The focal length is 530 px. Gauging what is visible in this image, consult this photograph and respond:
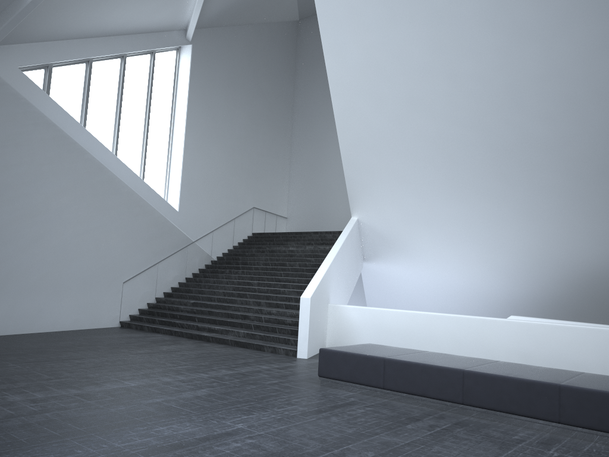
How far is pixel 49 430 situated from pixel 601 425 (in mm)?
5723

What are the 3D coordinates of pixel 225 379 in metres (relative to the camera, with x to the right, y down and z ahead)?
(-1.22, 2.34, 8.19)

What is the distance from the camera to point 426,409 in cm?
690

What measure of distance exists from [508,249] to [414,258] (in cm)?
347

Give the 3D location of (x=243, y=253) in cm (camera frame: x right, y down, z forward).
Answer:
(-226, 94, 1957)

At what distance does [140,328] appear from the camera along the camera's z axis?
576 inches

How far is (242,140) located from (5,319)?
1204 cm

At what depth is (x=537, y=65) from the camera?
949 centimetres

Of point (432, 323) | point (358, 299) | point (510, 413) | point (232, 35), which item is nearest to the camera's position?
point (510, 413)

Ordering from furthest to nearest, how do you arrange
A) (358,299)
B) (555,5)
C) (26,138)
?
(358,299) → (26,138) → (555,5)

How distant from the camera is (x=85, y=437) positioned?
4.92 m

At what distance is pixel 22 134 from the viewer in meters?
12.3

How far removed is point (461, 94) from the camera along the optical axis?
11.0m

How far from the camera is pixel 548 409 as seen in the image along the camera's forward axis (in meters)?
6.07

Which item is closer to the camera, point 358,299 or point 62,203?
point 62,203

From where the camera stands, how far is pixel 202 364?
9.46m

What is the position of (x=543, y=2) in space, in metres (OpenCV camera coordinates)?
(3.92, -3.72, 8.66)

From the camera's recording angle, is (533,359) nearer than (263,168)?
Yes

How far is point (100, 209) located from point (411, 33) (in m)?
9.34

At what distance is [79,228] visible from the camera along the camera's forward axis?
13.9 m

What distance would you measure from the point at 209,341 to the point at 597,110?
9602 mm

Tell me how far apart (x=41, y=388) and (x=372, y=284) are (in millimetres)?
13823

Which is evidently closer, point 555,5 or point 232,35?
point 555,5
